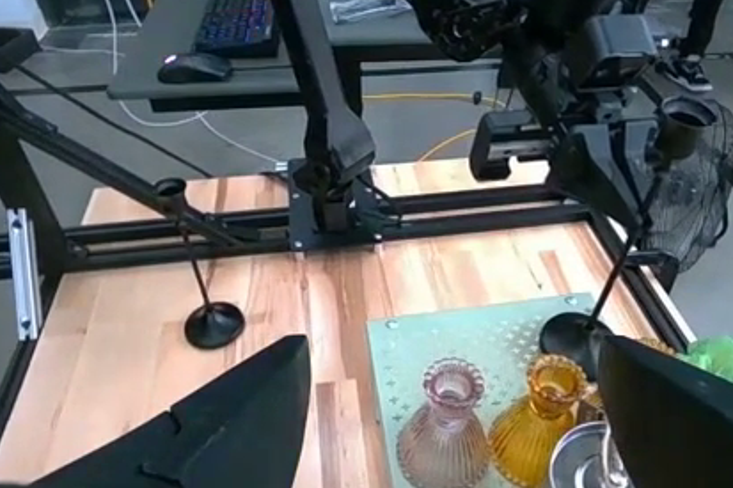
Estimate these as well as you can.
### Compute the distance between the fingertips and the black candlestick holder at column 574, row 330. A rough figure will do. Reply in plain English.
The black candlestick holder at column 574, row 330 sits 42 cm from the gripper's fingertips.

